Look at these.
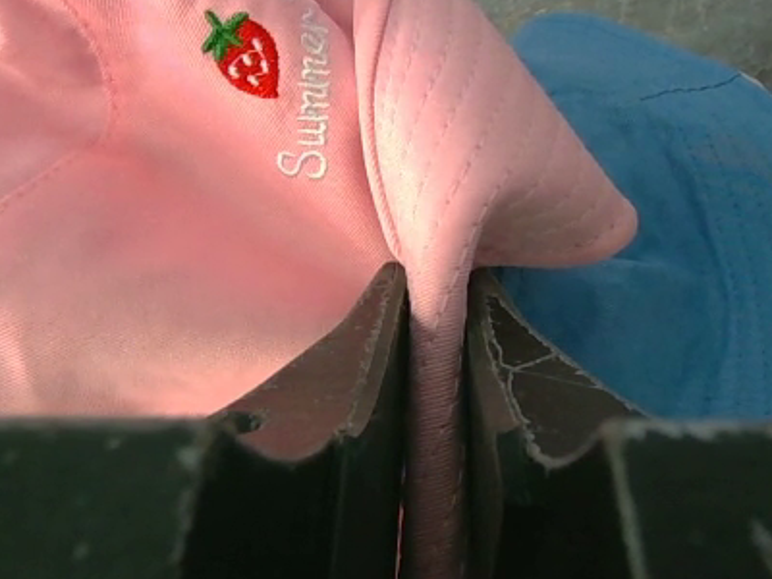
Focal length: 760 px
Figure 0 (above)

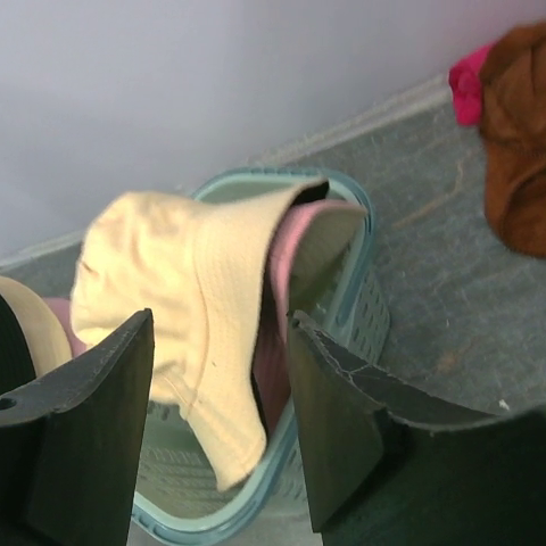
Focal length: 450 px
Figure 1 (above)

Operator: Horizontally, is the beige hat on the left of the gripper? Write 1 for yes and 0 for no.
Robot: 1
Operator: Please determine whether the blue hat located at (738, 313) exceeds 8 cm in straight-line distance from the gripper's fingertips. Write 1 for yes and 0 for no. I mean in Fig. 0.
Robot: 1
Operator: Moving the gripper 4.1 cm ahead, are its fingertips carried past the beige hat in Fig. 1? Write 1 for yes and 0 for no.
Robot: 0
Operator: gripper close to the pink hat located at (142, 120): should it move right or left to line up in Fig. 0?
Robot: left
